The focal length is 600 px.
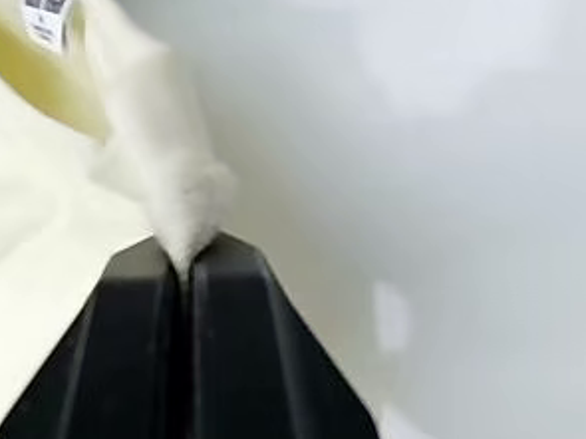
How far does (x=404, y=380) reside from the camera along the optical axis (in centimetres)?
12.6

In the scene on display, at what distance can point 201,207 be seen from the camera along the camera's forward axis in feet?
0.277

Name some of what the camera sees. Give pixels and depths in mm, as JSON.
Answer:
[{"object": "small label", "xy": [44, 10], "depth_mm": 125}]

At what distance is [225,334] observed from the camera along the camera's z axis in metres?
0.067

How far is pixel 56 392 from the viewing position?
0.204ft

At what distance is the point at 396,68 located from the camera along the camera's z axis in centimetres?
13.7

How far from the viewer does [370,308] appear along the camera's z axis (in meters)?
0.131

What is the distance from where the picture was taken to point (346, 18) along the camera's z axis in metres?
0.145

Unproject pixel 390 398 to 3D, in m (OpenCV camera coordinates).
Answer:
(0.020, 0.037, 0.127)

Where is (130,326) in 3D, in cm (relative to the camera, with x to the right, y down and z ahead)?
(-1.9, 1.2, 6.7)

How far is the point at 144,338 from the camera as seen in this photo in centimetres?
6.6
